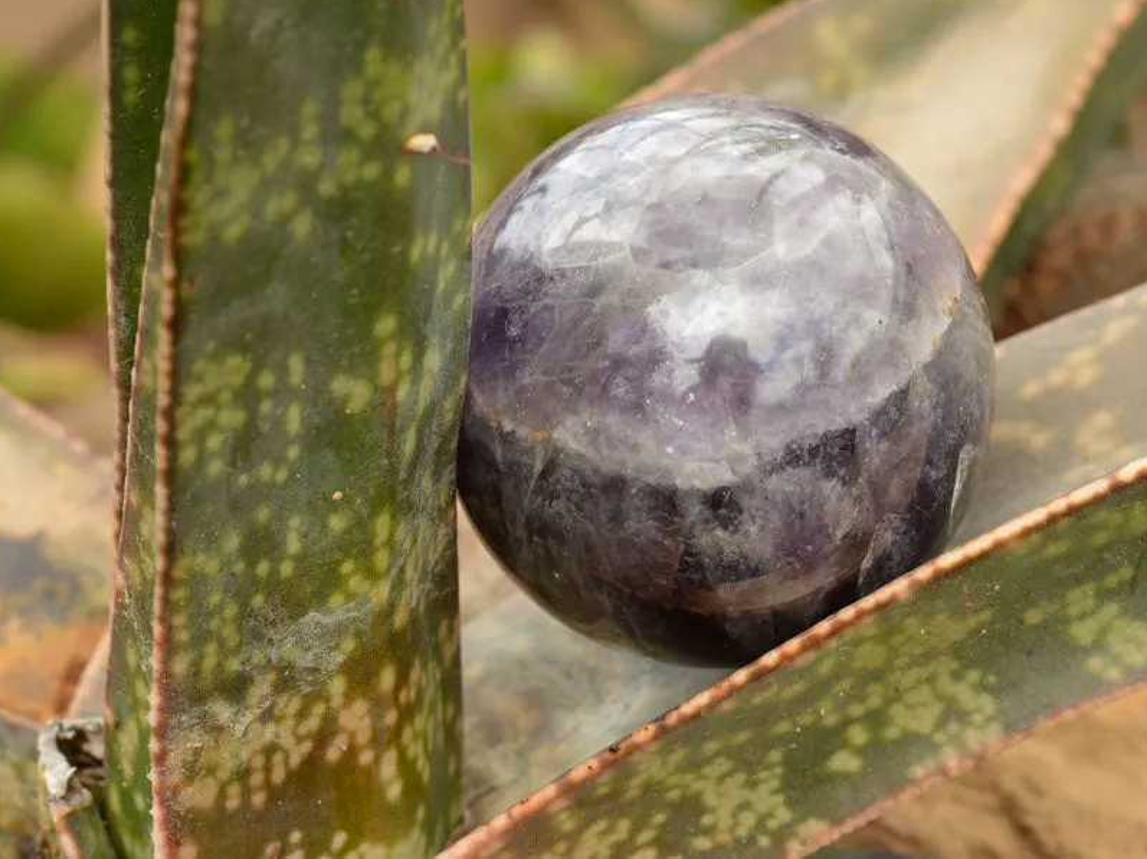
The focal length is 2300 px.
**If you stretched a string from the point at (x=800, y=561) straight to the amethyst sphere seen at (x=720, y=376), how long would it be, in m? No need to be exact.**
0.02 m

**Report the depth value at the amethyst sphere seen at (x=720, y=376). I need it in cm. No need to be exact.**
22 cm

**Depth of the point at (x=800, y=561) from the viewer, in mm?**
226 mm

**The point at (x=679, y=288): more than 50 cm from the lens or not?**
no

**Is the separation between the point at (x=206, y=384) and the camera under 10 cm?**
no

